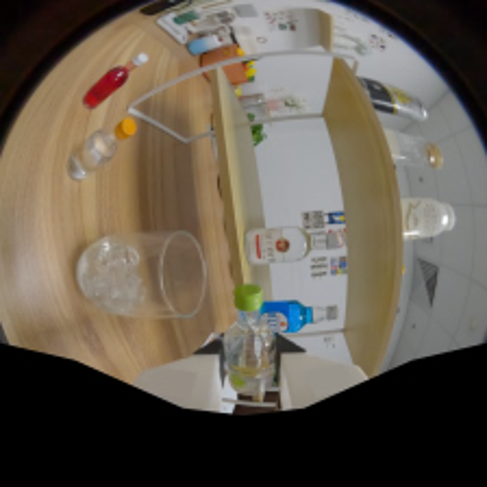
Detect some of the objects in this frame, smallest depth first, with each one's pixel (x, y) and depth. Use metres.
1. clear glass with ice: [135, 275], 0.103 m
2. white bottle: [281, 244], 0.186 m
3. wooden shelf: [370, 192], 0.191 m
4. blue bottle: [285, 316], 0.196 m
5. wooden shelf: [242, 198], 0.209 m
6. green plant: [294, 103], 1.075 m
7. green plant: [257, 131], 1.210 m

